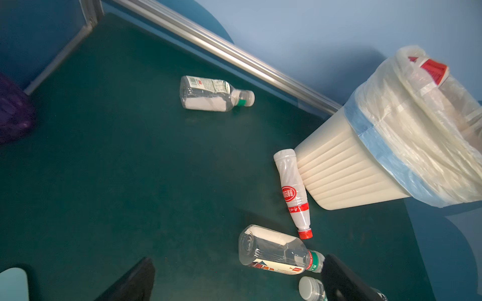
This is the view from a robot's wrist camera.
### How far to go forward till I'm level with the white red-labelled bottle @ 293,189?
265 millimeters

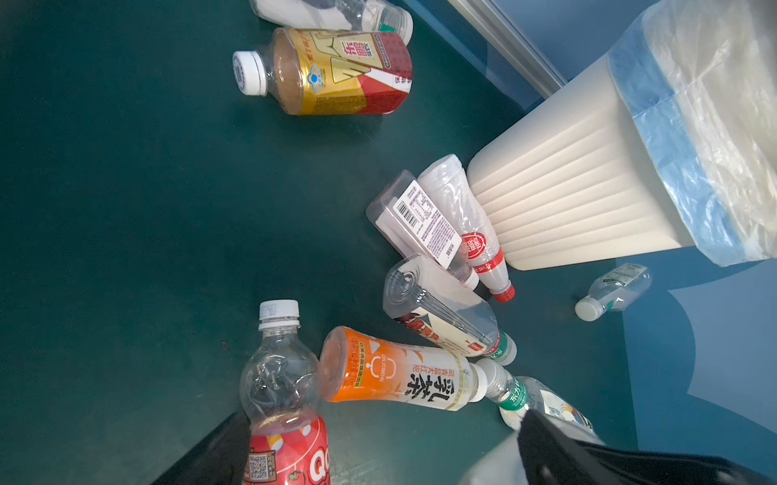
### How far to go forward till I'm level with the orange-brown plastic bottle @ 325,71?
234 millimeters

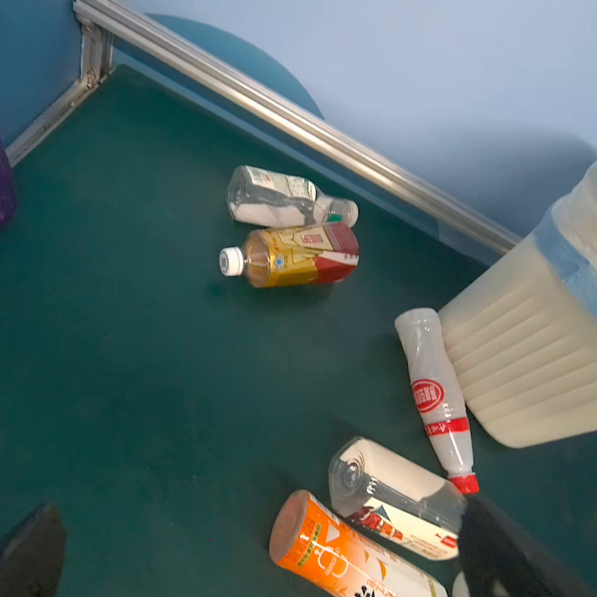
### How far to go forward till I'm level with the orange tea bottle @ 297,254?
365 millimeters

